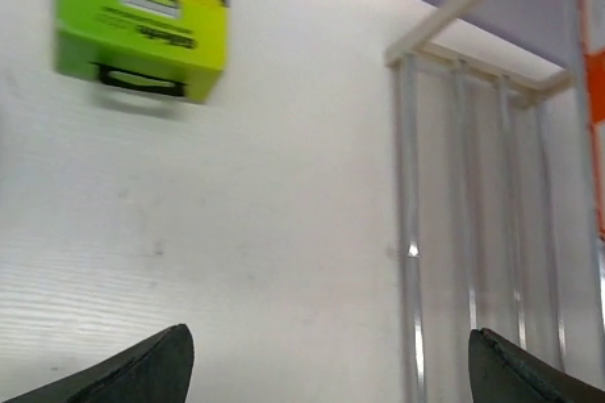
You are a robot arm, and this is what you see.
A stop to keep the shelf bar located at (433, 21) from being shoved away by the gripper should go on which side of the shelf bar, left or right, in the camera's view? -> Right
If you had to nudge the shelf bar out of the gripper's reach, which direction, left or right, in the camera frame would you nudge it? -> Right
